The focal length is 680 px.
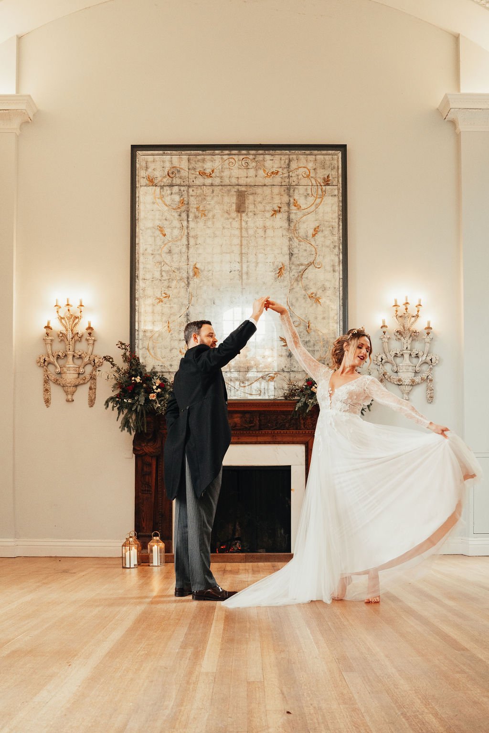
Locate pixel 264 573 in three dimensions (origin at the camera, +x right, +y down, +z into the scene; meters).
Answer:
(0.16, 1.68, 5.50)

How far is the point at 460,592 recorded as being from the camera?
179 inches

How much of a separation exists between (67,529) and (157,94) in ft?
14.6

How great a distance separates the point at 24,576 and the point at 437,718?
3.96 metres

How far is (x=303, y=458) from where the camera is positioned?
645cm

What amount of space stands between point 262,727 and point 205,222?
17.6ft

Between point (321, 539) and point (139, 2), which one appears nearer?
point (321, 539)

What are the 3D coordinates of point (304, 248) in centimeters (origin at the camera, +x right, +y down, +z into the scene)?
(60, -118, 681)

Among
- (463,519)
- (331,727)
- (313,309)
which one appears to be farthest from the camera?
(313,309)

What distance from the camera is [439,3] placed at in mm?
6766

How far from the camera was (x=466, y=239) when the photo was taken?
6.75 m

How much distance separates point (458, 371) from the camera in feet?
22.1

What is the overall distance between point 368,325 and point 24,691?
16.4 ft

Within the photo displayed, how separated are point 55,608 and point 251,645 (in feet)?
4.89

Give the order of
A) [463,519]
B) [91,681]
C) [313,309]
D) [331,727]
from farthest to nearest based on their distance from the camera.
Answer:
[313,309] > [463,519] > [91,681] > [331,727]

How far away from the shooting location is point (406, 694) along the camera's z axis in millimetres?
2465

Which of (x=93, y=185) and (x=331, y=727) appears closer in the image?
(x=331, y=727)

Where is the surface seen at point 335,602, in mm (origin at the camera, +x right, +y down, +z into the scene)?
(551, 1426, 4109)

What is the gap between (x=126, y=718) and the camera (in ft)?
7.39

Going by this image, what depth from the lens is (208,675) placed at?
2.71 metres

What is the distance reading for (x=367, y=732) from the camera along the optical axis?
2.12 m

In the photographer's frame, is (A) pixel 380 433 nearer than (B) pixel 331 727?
No

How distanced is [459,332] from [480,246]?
0.88 metres
